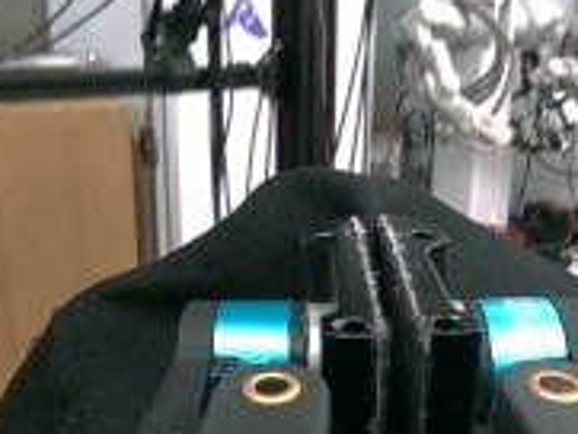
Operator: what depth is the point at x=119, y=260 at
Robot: 1.83 m
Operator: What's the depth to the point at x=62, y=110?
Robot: 1.66 m
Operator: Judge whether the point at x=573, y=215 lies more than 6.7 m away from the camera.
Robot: no
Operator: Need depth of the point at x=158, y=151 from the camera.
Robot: 1.84 m
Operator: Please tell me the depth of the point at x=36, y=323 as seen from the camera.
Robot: 1.75 m
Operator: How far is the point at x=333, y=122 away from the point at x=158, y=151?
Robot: 0.76 m
